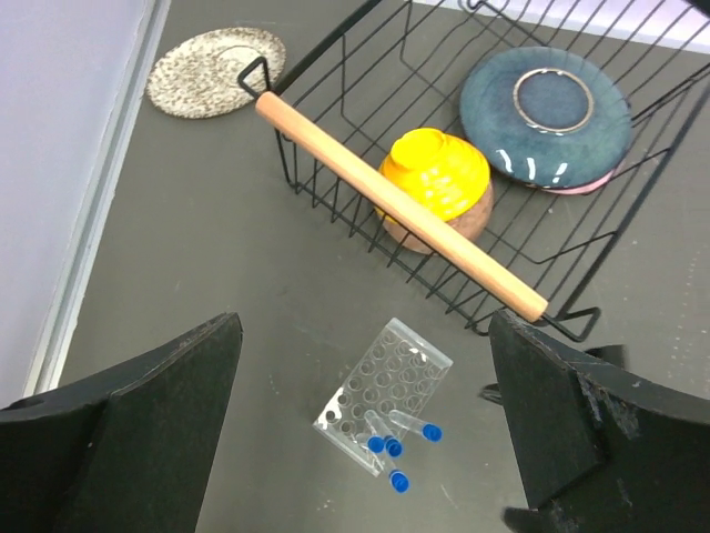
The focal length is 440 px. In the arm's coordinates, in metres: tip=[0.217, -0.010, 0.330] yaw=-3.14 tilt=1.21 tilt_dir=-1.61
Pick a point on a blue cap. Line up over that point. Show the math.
Blue cap: at (433, 432)
Going straight down, the gripper lands at: (328, 387)
Gap right in the image ~ 0.087 m
Gap up in the image ~ -0.041 m
Image right, in the arm's axes = (cos(yaw), sin(yaw)) = (cos(-3.14), sin(-3.14)) = (-1.000, -0.002)
Image up, in the arm's axes = (-sin(yaw), cos(yaw)) = (0.002, -1.000)
Move = gap right * image right + gap up * image up = 0.087 * (-1.000, -0.002) + (-0.041) * (0.002, -1.000) = (-0.087, 0.041) m
Target = tip + move = (0.217, -0.010) + (-0.087, 0.041) = (0.130, 0.031) m
Distance to move = sqrt((-0.087)**2 + 0.041**2) = 0.096 m
Lined up already (within 0.02 m)? 0.096 >= 0.02, so no
